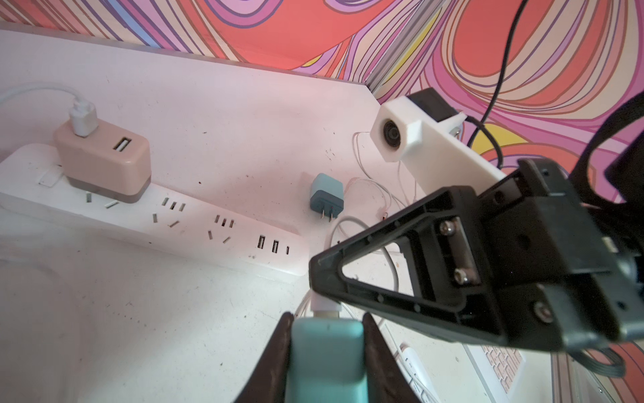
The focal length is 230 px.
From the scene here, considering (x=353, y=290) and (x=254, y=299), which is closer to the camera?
(x=353, y=290)

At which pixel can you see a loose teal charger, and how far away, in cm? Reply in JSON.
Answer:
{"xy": [326, 197], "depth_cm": 28.6}

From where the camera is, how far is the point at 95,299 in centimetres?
15.1

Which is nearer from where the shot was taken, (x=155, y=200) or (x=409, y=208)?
(x=409, y=208)

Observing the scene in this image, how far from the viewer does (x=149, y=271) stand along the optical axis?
6.87 inches

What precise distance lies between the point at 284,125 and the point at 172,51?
0.610ft

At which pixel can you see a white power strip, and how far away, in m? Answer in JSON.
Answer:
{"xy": [174, 223], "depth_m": 0.178}

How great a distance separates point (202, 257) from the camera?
0.189 metres

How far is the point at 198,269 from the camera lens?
193 mm

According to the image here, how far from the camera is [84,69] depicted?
0.227 metres

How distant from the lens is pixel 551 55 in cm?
43.8

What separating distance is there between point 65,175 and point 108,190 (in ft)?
0.103

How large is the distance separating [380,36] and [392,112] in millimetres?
534

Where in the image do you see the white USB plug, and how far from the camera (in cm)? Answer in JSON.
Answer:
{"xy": [325, 306], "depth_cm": 9.7}

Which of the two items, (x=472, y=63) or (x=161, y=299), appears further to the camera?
(x=472, y=63)

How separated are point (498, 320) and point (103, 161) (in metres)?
0.222

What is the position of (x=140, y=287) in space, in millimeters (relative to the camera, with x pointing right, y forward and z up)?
(-136, 167, -62)

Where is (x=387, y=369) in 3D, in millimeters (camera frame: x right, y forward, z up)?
(18, 65, -46)

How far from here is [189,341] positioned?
0.167 metres

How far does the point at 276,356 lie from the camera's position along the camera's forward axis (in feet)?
0.230
